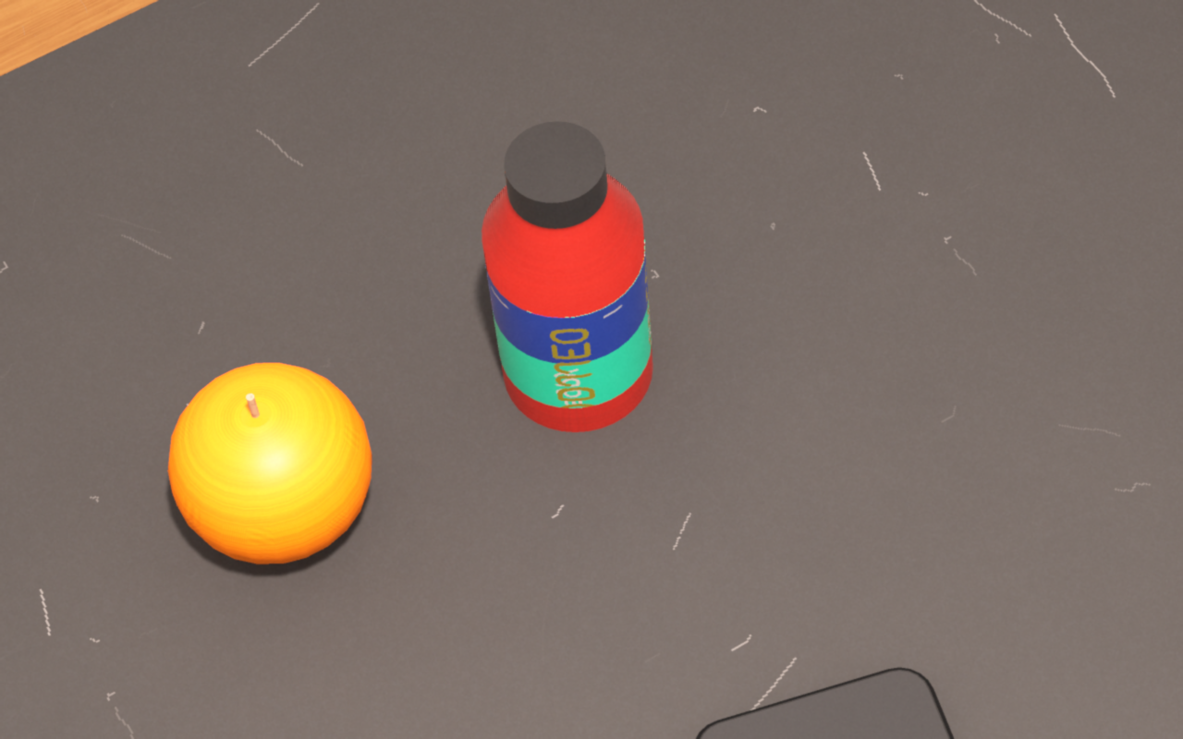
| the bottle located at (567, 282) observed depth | 81.1 cm |
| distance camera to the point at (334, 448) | 82.4 cm |
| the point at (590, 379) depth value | 85.4 cm |
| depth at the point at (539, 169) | 79.7 cm |
